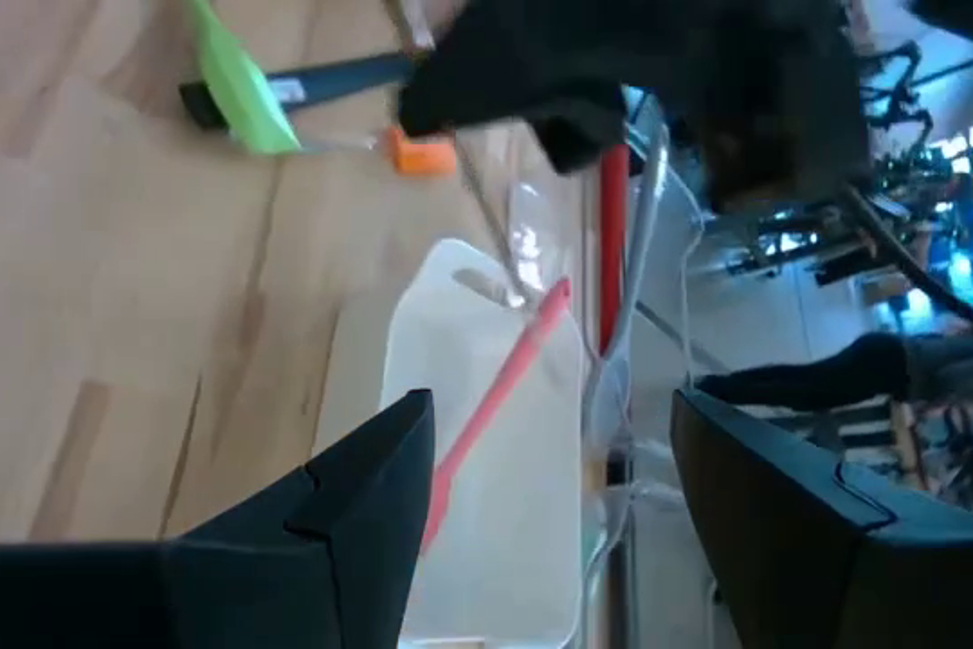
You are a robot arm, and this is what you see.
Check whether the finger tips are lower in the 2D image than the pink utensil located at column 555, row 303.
yes

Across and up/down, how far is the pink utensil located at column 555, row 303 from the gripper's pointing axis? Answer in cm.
right by 1.6 cm / down by 6.3 cm

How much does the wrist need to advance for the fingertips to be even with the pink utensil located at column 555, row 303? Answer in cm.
25.0 cm

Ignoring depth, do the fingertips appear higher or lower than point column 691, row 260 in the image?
lower

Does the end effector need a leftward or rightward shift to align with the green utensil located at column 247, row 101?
left

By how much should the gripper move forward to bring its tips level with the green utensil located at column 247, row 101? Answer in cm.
22.1 cm

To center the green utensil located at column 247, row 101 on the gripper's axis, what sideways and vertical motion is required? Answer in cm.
left by 14.5 cm / up by 5.5 cm

